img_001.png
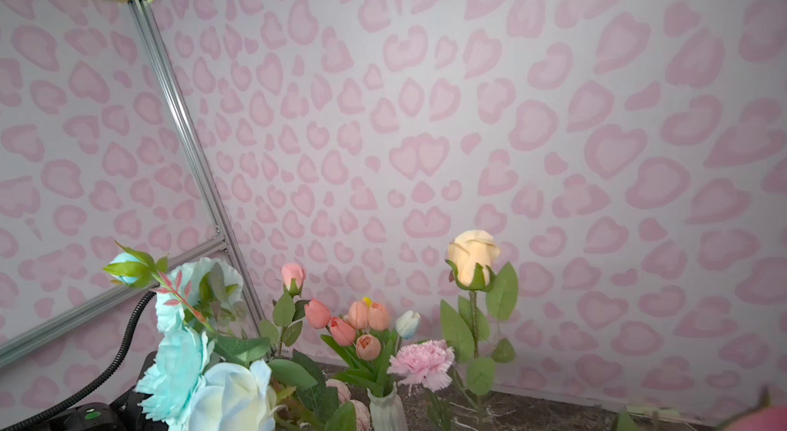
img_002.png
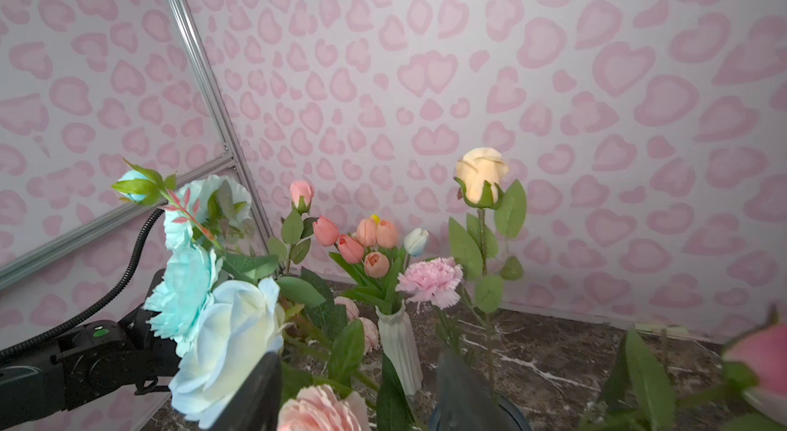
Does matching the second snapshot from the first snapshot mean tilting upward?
No
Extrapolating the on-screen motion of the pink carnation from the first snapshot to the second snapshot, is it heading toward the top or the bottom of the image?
The top
